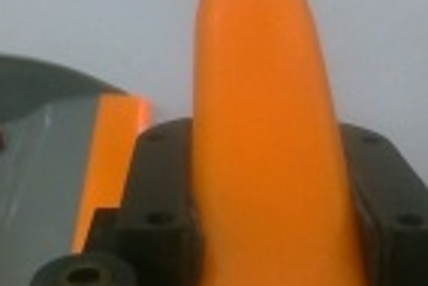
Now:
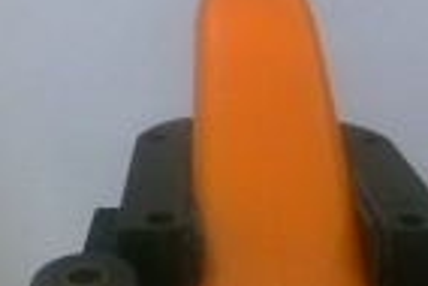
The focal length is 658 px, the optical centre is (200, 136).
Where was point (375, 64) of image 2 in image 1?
out of view
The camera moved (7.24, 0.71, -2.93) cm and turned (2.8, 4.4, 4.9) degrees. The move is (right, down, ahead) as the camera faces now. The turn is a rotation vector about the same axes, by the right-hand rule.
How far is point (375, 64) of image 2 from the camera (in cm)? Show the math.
Match in image 1: out of view, so can't triangulate
Depth by eye ≈ 25.0 cm
